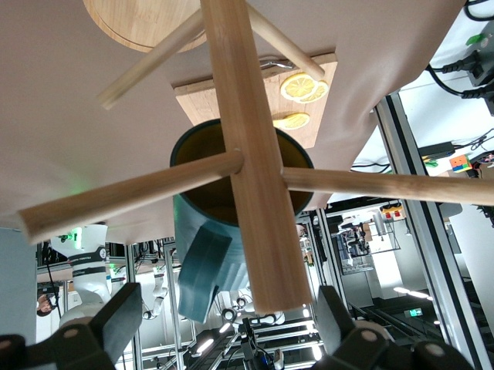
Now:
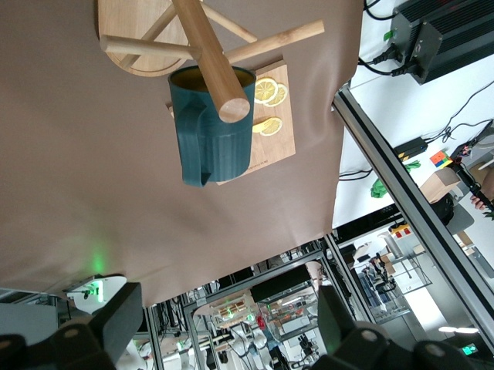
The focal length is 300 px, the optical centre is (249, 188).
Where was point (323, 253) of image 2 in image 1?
[310, 219]
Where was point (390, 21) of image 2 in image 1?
[486, 23]
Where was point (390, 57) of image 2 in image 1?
[465, 68]
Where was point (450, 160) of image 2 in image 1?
[470, 167]
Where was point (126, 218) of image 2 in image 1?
[111, 182]
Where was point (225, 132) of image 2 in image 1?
hidden
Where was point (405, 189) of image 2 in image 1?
[434, 239]
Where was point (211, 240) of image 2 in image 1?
hidden
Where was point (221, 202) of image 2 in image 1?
hidden
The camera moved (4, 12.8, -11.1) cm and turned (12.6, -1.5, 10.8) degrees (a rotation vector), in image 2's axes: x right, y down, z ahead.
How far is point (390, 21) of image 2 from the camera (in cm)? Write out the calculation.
Match in image 1: (486, 23)
Lens distortion: small
Corrected for the turn = (486, 23) rotated by (-12.6, 1.5, -10.8) degrees = (447, 61)
Parallax in x = 447 - 390 = 57 px
Pixels from centre = 447 - 249 = 198 px
Depth = (focal length · move right - pixels from centre · move ahead) / parallax = (300 · 4 - 198 · (-11.1)) / 57 = (1200 - (-2197.8)) / 57 = 3397.8 / 57 = 59.6 cm
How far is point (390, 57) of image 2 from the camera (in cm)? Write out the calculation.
Match in image 1: (465, 68)
Lens distortion: small
Corrected for the turn = (465, 68) rotated by (-12.6, 1.5, -10.8) degrees = (442, 102)
Parallax in x = 442 - 390 = 52 px
Pixels from centre = 442 - 249 = 193 px
Depth = (focal length · move right - pixels from centre · move ahead) / parallax = (300 · 4 - 193 · (-11.1)) / 52 = (1200 - (-2142.3)) / 52 = 3342.3 / 52 = 64.3 cm
